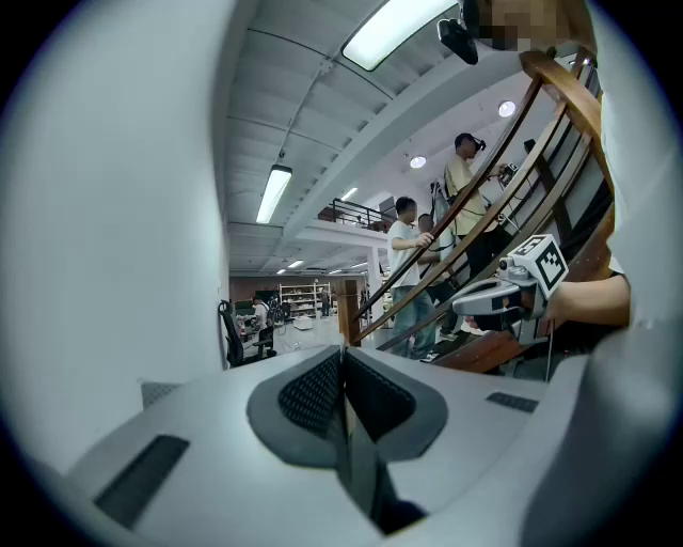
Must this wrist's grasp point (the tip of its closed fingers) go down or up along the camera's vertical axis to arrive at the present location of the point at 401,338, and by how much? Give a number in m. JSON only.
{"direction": "down", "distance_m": 0.422}

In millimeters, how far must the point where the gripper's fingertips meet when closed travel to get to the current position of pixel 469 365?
1096

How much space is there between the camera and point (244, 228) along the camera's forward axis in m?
2.820

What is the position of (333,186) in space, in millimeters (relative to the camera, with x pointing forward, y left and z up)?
(1723, 79, 965)

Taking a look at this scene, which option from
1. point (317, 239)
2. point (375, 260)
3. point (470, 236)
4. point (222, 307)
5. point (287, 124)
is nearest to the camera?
point (470, 236)

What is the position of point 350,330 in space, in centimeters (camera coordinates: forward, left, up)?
(147.3, -9.7, -57.7)

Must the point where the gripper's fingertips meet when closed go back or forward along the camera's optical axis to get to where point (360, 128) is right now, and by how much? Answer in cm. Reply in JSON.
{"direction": "forward", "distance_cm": 107.3}

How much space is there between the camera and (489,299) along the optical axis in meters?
0.175

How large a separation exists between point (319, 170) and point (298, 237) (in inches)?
70.91

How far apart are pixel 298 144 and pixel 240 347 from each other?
7.401 ft

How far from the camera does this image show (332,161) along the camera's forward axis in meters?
1.591

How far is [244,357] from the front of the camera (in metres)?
1.564

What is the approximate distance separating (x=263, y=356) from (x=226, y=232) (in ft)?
7.281

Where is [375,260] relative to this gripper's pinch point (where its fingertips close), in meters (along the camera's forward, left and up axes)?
(4.326, -0.966, 0.337)

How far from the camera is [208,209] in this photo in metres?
1.025

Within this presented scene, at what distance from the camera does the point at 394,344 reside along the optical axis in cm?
109.8

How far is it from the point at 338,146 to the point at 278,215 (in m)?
1.714

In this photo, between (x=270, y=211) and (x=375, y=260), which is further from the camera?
(x=375, y=260)

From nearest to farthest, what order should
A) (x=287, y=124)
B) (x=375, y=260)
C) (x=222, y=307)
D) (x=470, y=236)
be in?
(x=470, y=236)
(x=287, y=124)
(x=222, y=307)
(x=375, y=260)

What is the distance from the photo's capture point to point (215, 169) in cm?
97.5

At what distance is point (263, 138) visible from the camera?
1.129 meters

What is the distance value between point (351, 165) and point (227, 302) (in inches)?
81.05

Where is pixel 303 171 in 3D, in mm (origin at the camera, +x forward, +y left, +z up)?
(1693, 433, 1164)

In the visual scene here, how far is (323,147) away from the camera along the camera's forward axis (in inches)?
54.24

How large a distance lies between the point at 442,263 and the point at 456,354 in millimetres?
573

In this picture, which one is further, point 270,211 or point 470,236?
point 270,211

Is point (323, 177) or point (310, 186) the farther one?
point (310, 186)
